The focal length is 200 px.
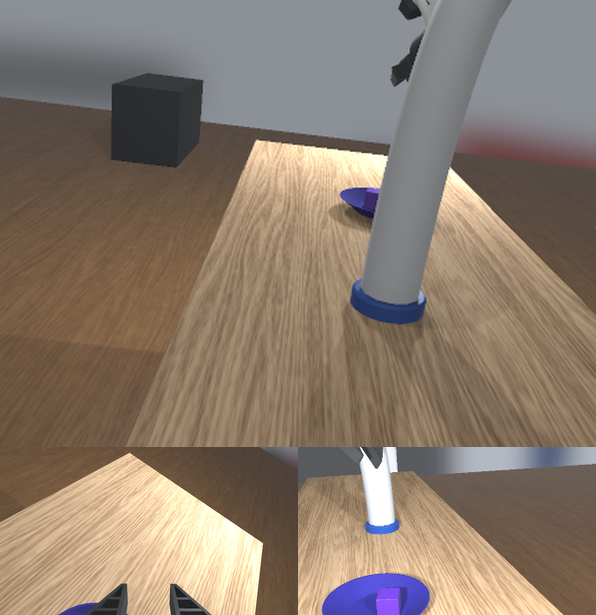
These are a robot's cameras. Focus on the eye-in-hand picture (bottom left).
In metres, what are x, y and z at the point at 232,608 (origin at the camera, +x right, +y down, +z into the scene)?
(0.178, 0.166, 0.433)

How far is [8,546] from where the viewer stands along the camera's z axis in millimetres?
343

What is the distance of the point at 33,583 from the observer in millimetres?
322

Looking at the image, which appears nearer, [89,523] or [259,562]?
[89,523]

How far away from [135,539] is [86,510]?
12.7 cm

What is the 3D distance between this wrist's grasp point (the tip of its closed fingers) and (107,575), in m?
0.272

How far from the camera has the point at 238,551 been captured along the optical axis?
561 millimetres

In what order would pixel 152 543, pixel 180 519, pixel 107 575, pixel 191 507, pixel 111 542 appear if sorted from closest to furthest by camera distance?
1. pixel 107 575
2. pixel 111 542
3. pixel 152 543
4. pixel 180 519
5. pixel 191 507

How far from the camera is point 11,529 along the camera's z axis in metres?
0.363

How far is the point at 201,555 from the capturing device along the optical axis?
0.499m

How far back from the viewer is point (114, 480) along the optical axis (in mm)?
553

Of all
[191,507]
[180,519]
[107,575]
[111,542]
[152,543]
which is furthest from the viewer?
[191,507]

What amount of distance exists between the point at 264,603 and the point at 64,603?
59.16 inches

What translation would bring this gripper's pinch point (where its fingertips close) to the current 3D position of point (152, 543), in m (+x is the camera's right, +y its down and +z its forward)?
(0.008, -0.009, 0.345)

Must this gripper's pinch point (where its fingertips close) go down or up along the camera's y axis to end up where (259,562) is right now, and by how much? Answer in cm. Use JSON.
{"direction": "down", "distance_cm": 5.0}

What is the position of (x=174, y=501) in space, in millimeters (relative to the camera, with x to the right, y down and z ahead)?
(76, -86, 596)

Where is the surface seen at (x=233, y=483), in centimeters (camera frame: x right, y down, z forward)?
(102.5, -57.0, 244.7)

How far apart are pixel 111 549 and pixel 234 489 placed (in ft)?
7.446

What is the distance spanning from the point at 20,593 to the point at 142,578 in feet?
0.668

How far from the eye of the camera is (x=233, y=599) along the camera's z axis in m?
0.450

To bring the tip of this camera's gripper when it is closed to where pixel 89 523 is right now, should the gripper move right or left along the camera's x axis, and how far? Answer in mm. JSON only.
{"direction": "left", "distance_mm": 128}

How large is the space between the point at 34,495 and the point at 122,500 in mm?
1006

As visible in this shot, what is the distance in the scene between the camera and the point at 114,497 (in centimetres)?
51.2

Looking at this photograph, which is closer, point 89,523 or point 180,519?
point 89,523

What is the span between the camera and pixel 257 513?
219.0cm

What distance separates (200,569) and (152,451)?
197.2 cm
